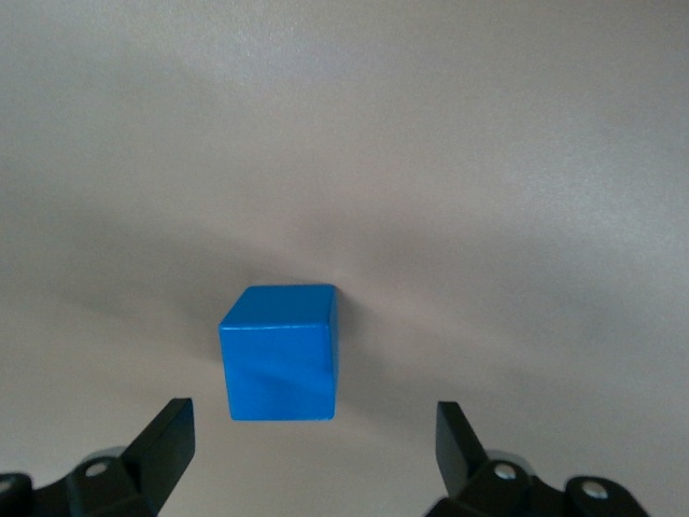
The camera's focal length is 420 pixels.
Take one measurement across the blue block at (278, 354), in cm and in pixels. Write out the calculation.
Actual size ≈ 6.5 cm
Endpoints: (278, 285), (278, 419)
Size in pixels = 419 − 285 = 134 px
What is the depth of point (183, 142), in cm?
20.4
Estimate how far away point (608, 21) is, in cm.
18.6
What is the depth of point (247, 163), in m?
0.207
